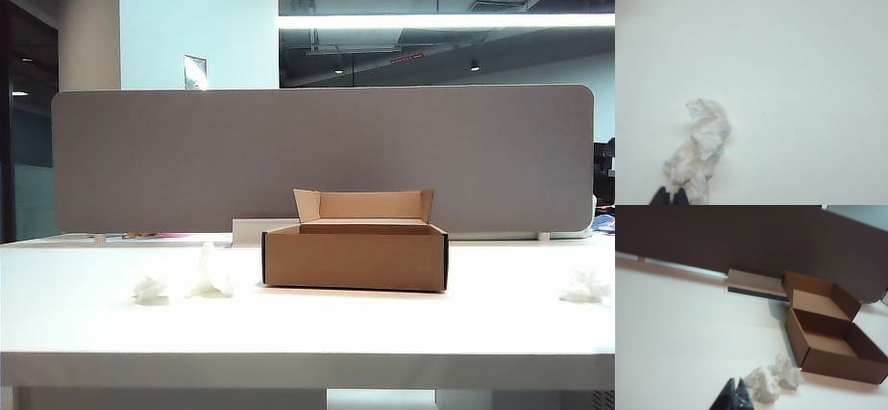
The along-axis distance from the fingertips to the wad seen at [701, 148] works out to 15.7 cm.
